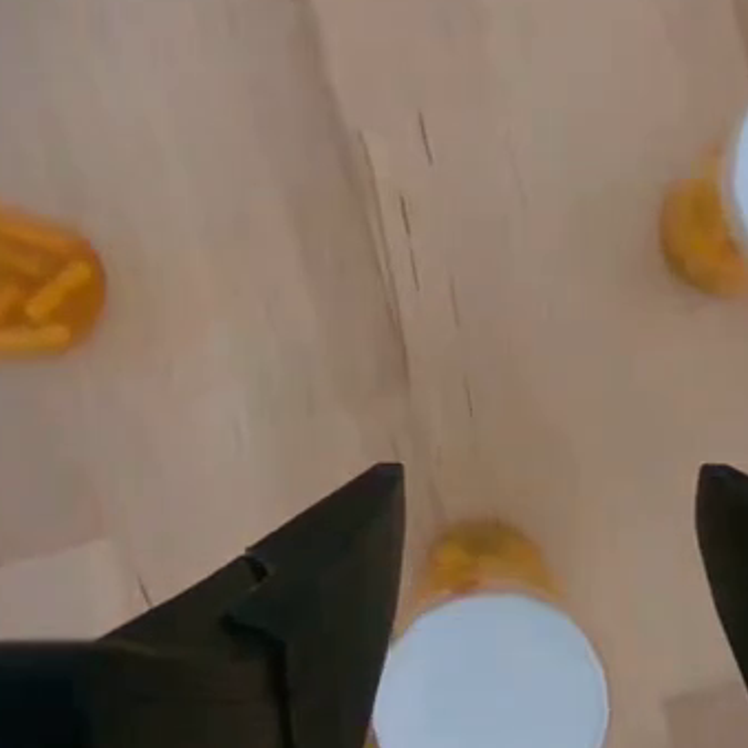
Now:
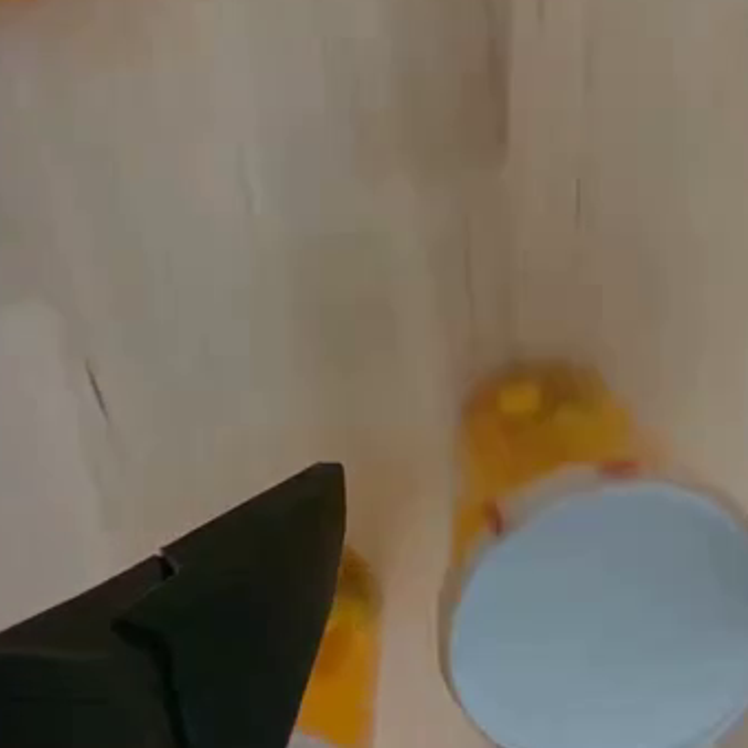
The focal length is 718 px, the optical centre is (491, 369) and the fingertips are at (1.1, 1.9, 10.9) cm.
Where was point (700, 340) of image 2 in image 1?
[585, 492]
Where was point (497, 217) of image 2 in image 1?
[413, 424]
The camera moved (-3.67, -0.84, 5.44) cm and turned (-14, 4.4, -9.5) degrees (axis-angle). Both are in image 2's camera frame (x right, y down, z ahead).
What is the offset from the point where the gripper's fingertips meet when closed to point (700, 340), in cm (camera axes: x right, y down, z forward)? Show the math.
In image 1: (585, 492)
Lens distortion: small
With the camera's turn undone = (585, 492) rotated by (14, -4.4, 9.5) degrees = (522, 325)
Shift in x = 522 - 700 = -178 px
Pixels from centre = 522 - 491 = 31 px
Depth = (focal length · move right - pixels from centre · move ahead) / shift = (718 · (-3.67) - 31 · 5.44) / (-178) = (-2635.06 - 168.64) / (-178) = -2803.7 / (-178) = 15.8 cm
Right of the camera = (x - centre x) · depth / focal length = (700 - 491) · 15.8 / 718 = 4.6 cm
Down from the camera = (y - centre y) · depth / focal length = (340 - 369) · 15.8 / 718 = -0.6 cm
From the fingertips = (right, down, depth) - fingertips = (4.6, -0.6, 15.8) - (1.1, 1.9, 10.9) = (3.5, -2.5, 4.9) cm
Between the fingers? no
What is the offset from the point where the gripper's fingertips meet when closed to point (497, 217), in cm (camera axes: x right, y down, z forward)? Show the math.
In image 1: (413, 424)
Lens distortion: small
With the camera's turn undone = (413, 424) rotated by (14, -4.4, 9.5) degrees = (362, 229)
Shift in x = 362 - 497 = -135 px
Pixels from centre = 362 - 491 = -129 px
Depth = (focal length · move right - pixels from centre · move ahead) / shift = (718 · (-3.67) - (-129) · 5.44) / (-135) = (-2635.06 - (-701.76)) / (-135) = -1933.3 / (-135) = 14.3 cm
Right of the camera = (x - centre x) · depth / focal length = (497 - 491) · 14.3 / 718 = 0.1 cm
Down from the camera = (y - centre y) · depth / focal length = (217 - 369) · 14.3 / 718 = -3.0 cm
From the fingertips = (right, down, depth) - fingertips = (0.1, -3.0, 14.3) - (1.1, 1.9, 10.9) = (-1.0, -4.9, 3.4) cm
Between the fingers? no
